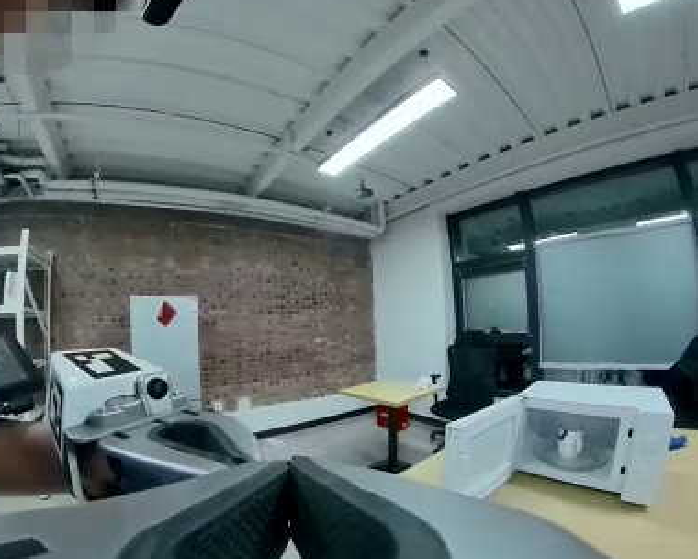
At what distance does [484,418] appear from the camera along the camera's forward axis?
0.63m

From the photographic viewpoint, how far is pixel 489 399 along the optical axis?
8.377 ft

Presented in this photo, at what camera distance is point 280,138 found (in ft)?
7.91

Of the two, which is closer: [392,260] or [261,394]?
[261,394]

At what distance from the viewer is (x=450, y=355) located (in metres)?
3.02

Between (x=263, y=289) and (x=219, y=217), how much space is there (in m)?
0.96

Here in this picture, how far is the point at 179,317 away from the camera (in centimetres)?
191.3

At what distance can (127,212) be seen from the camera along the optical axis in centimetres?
226.3

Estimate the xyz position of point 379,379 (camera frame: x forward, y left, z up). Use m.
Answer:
(3.985, -0.482, -1.467)

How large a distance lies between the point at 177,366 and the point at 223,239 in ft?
5.10

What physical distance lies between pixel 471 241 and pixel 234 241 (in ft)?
9.55

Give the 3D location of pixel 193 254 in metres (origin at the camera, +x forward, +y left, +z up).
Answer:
(2.649, 1.614, 0.303)

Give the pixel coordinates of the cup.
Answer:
(568,444)

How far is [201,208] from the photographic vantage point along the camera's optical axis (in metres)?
2.60

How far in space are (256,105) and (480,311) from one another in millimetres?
3207

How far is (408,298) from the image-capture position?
3.76m

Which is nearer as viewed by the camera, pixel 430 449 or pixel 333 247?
pixel 430 449

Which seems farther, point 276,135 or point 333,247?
point 333,247
